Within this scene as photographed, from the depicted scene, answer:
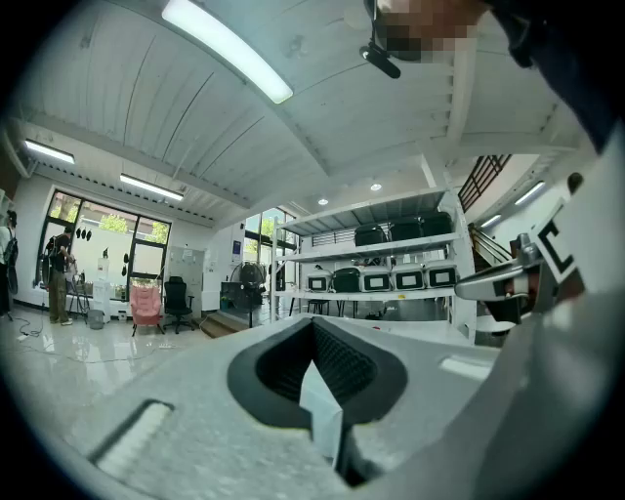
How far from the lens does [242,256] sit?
4.896m

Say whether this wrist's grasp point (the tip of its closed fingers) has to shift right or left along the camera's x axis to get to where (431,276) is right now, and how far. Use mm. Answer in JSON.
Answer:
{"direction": "right", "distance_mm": 1028}

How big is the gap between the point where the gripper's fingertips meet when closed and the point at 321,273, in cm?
152.6

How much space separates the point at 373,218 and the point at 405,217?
0.421m

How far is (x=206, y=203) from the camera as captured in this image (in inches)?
122.94

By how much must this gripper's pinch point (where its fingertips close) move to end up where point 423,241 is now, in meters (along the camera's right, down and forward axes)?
(0.876, -0.085, 0.900)

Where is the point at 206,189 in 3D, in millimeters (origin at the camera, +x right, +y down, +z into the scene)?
(-1975, -1043, 2306)

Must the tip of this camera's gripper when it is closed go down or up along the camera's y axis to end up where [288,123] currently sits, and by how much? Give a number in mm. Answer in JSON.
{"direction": "up", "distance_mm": 1410}

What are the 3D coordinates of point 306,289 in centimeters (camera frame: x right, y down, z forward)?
(-7.2, 51.4, 167.2)

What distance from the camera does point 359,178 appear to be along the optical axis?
6.878 ft

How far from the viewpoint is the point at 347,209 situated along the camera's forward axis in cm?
142.1

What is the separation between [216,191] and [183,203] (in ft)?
4.802

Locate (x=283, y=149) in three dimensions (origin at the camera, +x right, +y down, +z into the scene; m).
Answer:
(-0.404, -1.357, 1.847)

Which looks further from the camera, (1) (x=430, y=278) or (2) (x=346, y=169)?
(2) (x=346, y=169)

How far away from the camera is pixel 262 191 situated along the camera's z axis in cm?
286.9

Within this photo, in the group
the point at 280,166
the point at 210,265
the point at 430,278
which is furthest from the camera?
the point at 210,265

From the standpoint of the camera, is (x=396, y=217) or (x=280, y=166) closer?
(x=396, y=217)

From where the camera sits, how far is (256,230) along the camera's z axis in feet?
18.379

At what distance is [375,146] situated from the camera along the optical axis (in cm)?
179.4

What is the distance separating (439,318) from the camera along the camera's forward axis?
86.69 inches

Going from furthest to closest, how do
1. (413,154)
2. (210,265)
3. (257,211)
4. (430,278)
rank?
1. (210,265)
2. (257,211)
3. (413,154)
4. (430,278)

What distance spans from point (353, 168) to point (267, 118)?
138.2 centimetres

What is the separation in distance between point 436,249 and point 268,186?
2.888 metres

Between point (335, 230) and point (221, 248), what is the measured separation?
3.802 m

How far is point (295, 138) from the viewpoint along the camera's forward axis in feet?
4.830

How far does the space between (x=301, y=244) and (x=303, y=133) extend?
163.0 centimetres

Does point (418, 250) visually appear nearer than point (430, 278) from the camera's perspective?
No
